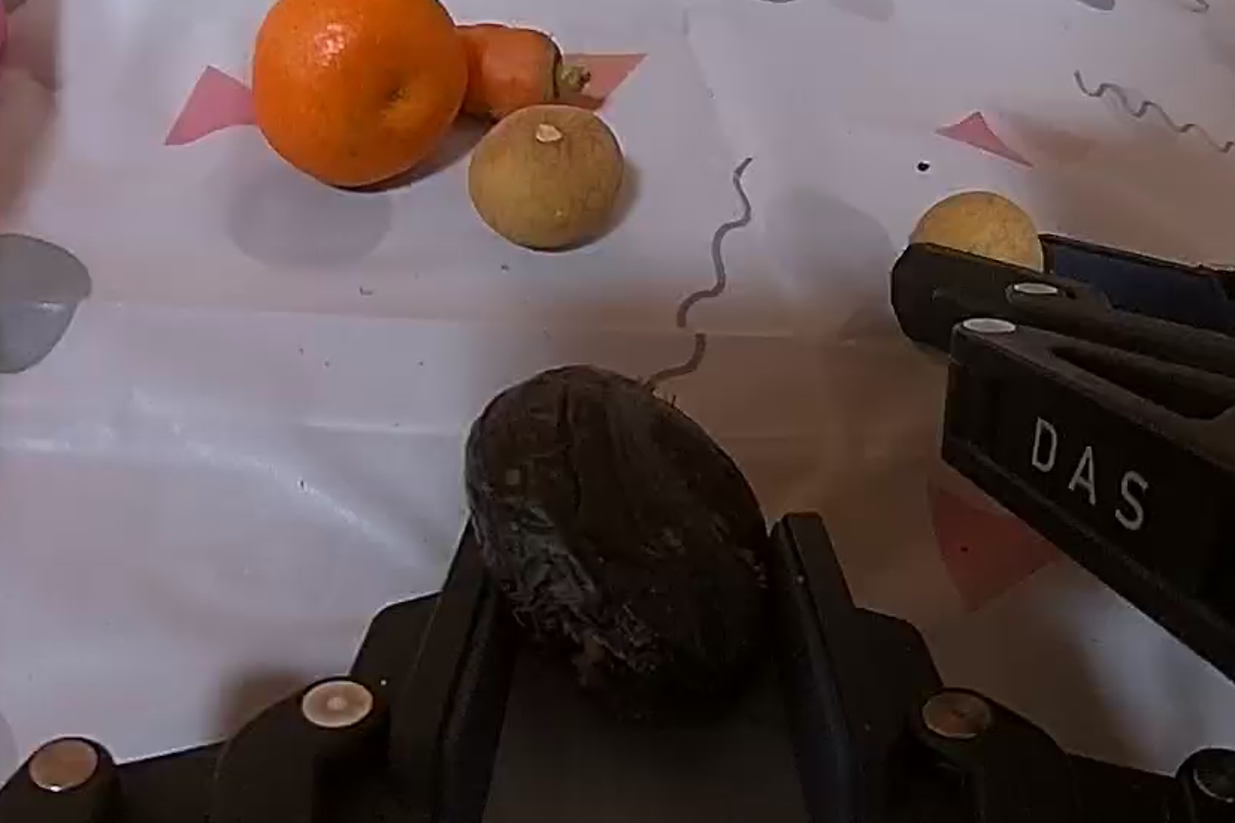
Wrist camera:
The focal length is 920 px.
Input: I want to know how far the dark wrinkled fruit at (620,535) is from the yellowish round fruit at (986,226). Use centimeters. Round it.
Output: 11 cm
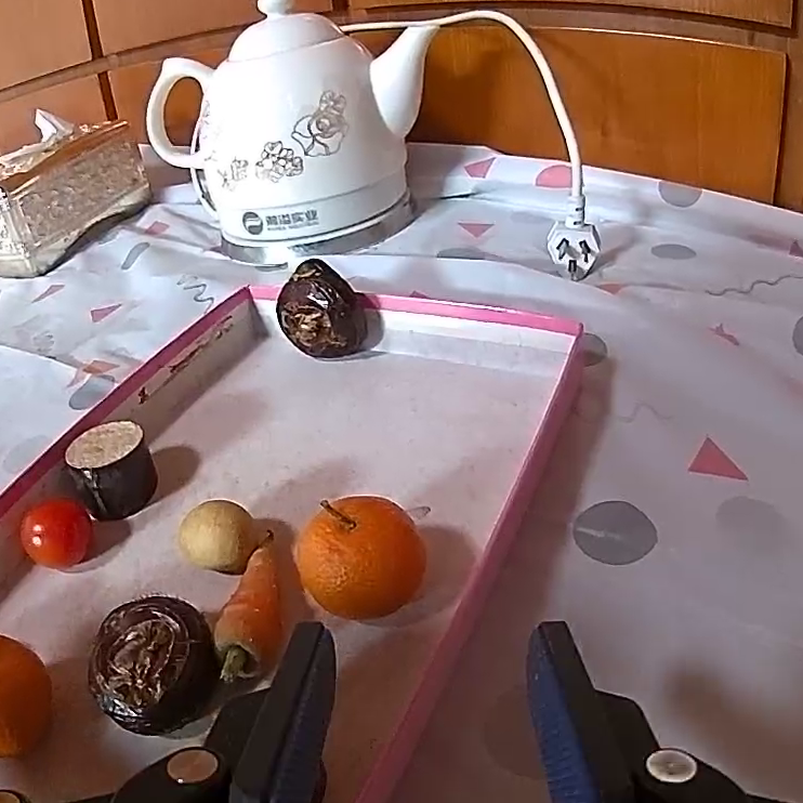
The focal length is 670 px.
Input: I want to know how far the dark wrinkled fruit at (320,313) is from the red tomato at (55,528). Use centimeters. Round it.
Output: 15 cm
